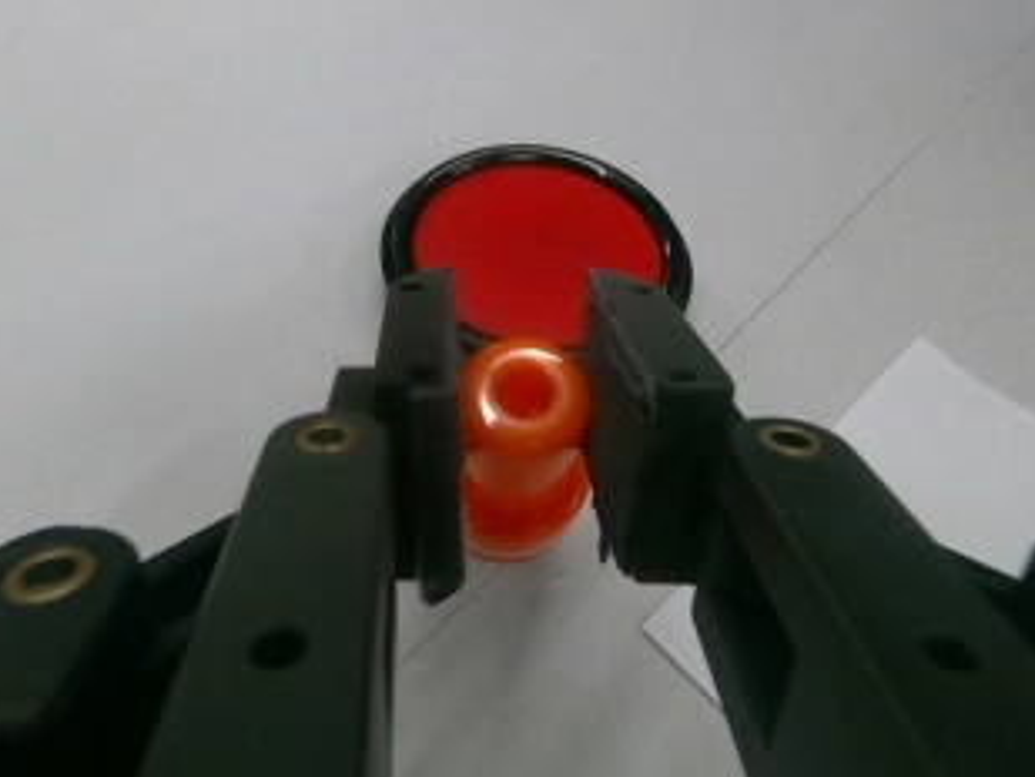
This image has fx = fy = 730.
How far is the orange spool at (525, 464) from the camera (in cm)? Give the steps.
Physical size: about 3.3 cm
Opposite edges: (525, 339), (525, 557)
Size in pixels = 557 - 339 = 218 px
Distance = focal length * physical size / size in pixels = 730 * 3.3 / 218 = 11.1 cm
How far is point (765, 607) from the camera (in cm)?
7.5
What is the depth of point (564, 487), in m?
0.107
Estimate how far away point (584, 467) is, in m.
0.110
